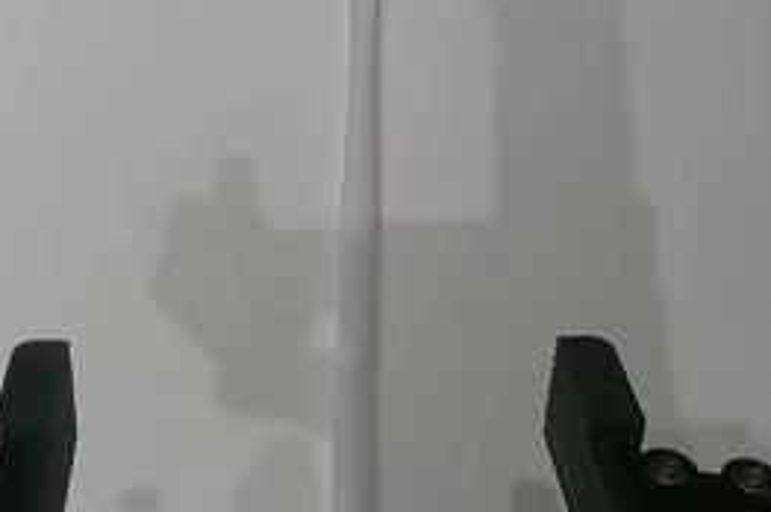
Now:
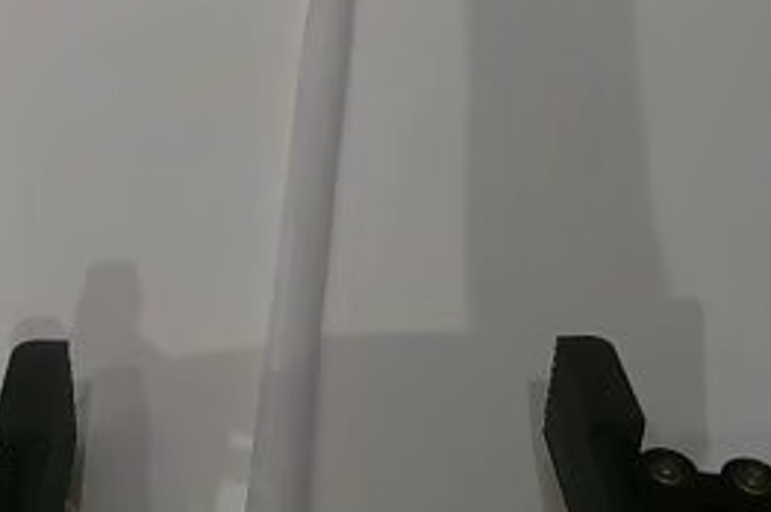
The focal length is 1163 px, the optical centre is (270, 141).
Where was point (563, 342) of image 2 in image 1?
on the gripper
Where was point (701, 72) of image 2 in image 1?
[667, 193]
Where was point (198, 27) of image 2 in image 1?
[255, 190]
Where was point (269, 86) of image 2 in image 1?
[315, 235]
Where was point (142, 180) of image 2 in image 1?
[221, 321]
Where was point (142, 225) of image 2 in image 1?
[224, 357]
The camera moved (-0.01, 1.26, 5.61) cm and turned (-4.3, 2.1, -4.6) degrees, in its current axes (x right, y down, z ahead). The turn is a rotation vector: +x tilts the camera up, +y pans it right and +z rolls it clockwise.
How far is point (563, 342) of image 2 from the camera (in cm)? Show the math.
In image 1: it moves with the camera, so can't triangulate
Estimated depth ≈ 17.5 cm
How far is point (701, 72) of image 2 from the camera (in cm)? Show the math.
In image 1: (667, 193)
Lens distortion: small
Corrected for the turn = (667, 193) rotated by (4.3, -2.1, 4.6) degrees = (618, 135)
Parallax in x = 618 − 701 = -83 px
Pixels from centre = 618 − 270 = 348 px
Depth = (focal length × move right − pixels from centre × move ahead) ÷ parallax = (1163 × (-0.01) − 348 × 5.61) ÷ (-83) = (-11.63 − 1952.28) ÷ (-83) = -1963.91 ÷ (-83) = 23.7 cm
